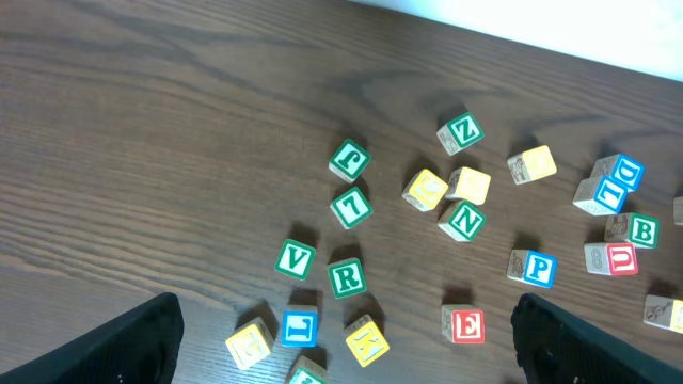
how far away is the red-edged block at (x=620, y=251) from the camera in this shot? 341 millimeters.
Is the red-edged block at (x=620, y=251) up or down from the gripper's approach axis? Down.
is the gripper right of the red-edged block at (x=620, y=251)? No.
